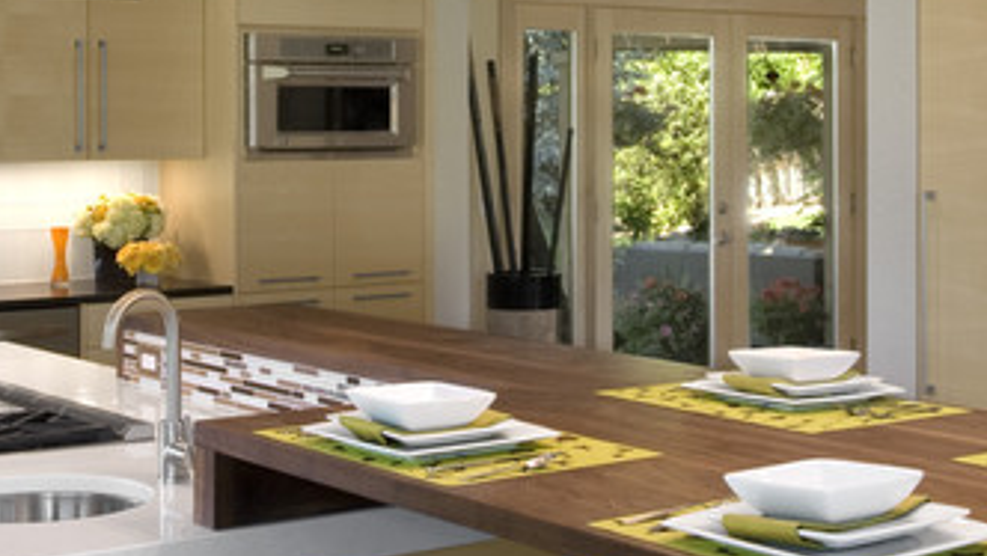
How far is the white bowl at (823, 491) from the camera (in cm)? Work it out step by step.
Endpoints: (725, 481), (921, 481)
Physical size ≈ 21.8 cm
Apparent size = 921 - 725 = 196 px
Focal length ≈ 1840 px
Distance from the camera = focal length · physical size / apparent size = 1840 · 21.8 / 196 = 204.7 cm
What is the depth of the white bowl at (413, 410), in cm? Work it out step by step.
Endpoints: (351, 407), (492, 407)
Physical size ≈ 20.5 cm
Apparent size = 492 - 351 = 141 px
Distance from the camera = focal length · physical size / apparent size = 1840 · 20.5 / 141 = 267.5 cm
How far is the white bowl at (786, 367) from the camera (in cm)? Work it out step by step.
Endpoints: (731, 363), (858, 363)
Physical size ≈ 22.0 cm
Apparent size = 858 - 731 = 127 px
Distance from the camera = focal length · physical size / apparent size = 1840 · 22.0 / 127 = 318.7 cm
